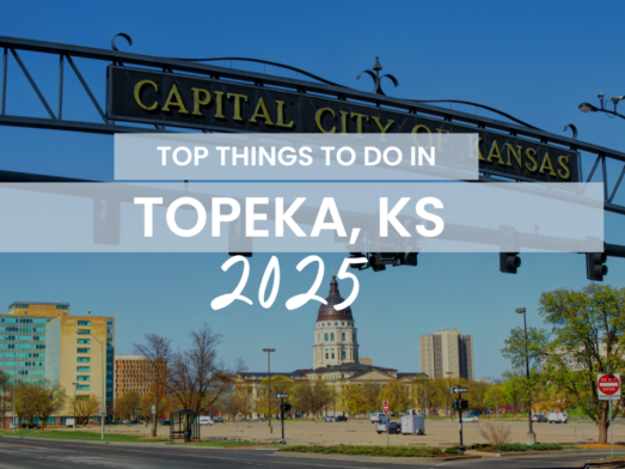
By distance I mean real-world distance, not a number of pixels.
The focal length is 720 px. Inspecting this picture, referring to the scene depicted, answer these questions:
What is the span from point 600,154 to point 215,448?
34.2 m

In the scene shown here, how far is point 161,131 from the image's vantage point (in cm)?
1399

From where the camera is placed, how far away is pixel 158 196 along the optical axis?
12.6m

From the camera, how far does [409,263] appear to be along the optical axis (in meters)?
15.7

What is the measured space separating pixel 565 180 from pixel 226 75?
418 inches

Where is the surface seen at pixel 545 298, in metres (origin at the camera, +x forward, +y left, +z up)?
(42.69, -13.62, -3.74)

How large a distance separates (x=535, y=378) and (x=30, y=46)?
35787 mm

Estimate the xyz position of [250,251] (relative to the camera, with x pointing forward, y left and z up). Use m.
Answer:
(13.89, 1.20, -0.33)

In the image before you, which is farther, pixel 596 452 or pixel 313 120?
pixel 596 452

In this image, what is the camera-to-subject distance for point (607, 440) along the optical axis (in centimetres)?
4609

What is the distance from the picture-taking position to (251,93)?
49.6ft

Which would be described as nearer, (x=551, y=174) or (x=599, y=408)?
(x=551, y=174)

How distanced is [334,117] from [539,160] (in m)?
6.89

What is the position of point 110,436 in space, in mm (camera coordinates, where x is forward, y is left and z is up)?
(71756, 20132, -20062)

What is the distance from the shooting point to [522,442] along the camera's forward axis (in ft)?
166

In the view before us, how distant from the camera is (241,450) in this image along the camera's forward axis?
147 ft

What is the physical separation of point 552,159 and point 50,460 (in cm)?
2707

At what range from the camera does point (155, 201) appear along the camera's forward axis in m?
12.6

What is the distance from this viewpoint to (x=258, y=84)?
1521 cm

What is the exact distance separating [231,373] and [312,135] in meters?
59.5

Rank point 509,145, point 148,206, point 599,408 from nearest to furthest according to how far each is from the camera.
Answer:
1. point 148,206
2. point 509,145
3. point 599,408

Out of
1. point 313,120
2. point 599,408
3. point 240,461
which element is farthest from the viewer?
point 599,408

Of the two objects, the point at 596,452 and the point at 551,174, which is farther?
the point at 596,452
